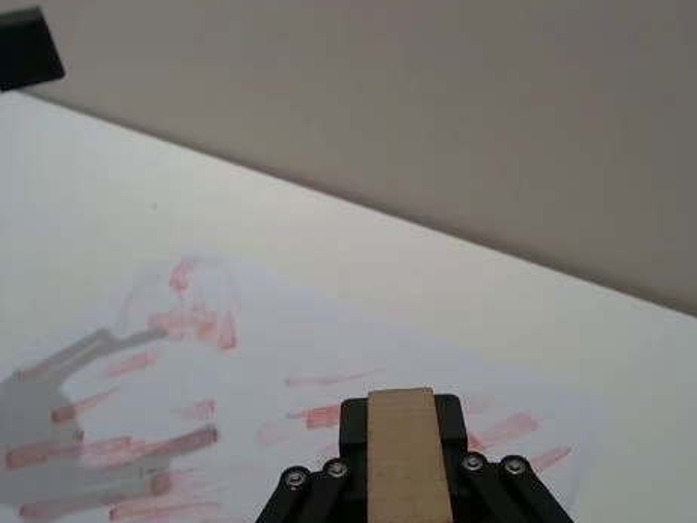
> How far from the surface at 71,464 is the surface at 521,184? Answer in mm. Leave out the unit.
309
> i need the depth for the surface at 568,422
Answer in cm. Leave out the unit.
29.8
